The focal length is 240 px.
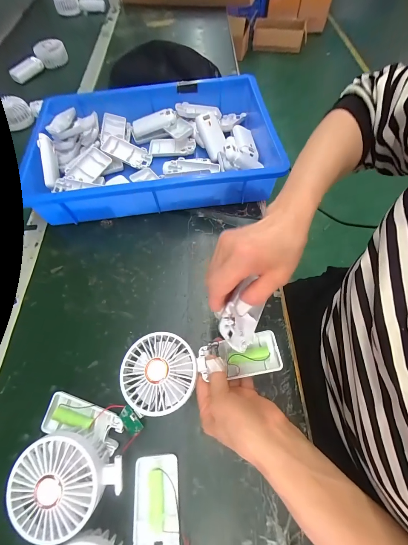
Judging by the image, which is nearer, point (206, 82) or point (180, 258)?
point (180, 258)

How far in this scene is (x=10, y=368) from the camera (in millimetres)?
320

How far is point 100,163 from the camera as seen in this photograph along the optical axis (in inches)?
18.46

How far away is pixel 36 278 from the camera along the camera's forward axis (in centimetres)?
38.7

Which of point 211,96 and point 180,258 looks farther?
point 211,96

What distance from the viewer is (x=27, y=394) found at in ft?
1.01

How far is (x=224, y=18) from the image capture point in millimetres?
982

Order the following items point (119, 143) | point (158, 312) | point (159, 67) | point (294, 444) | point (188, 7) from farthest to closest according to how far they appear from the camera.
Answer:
point (188, 7), point (159, 67), point (119, 143), point (158, 312), point (294, 444)

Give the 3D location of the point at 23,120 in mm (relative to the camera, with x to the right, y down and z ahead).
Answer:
(-478, -403, 632)

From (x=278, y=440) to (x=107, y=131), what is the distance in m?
0.62

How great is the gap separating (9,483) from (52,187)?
41.4cm

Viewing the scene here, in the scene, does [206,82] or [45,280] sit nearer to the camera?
[45,280]

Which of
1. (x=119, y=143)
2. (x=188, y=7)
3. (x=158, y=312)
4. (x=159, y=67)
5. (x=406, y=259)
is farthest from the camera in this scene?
(x=188, y=7)

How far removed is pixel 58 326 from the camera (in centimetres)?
34.7

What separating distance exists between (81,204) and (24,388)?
0.899 ft

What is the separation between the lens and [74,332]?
343mm

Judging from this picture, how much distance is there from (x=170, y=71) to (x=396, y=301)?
2.633ft

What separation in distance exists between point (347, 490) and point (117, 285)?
351 mm

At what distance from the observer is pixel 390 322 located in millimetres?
191

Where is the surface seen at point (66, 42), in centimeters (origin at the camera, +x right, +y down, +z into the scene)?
(-63.1, -105.2, 109.2)

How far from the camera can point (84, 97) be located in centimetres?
51.7

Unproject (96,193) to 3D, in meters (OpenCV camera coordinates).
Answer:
(-0.162, -0.119, 0.360)
